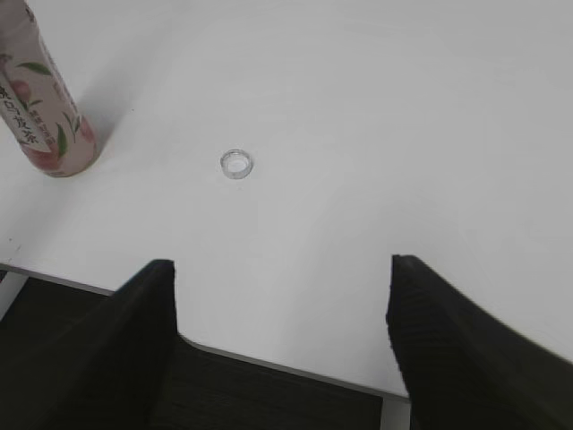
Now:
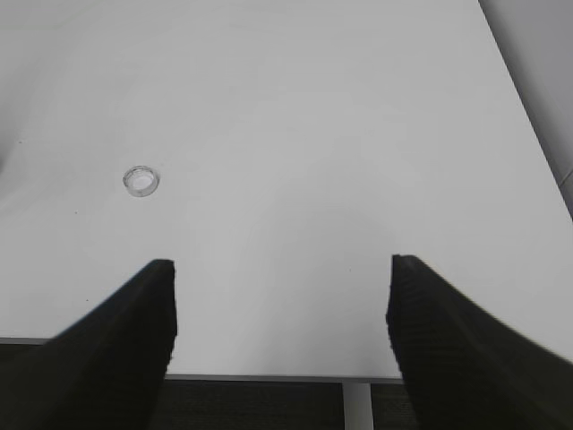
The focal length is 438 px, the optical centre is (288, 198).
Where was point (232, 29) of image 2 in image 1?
[344, 30]
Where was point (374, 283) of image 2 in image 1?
hidden
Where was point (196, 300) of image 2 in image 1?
[271, 287]
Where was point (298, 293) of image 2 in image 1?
[372, 302]
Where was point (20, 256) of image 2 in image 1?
[119, 214]
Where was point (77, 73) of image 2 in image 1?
[193, 53]
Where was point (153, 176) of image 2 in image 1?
[248, 161]
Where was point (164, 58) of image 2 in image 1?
[274, 50]
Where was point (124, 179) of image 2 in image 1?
[222, 160]
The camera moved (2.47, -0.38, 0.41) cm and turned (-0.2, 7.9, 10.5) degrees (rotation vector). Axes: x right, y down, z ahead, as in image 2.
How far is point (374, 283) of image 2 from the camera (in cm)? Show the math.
Same point in image 1: hidden, so can't triangulate
Estimated depth ≈ 37.5 cm
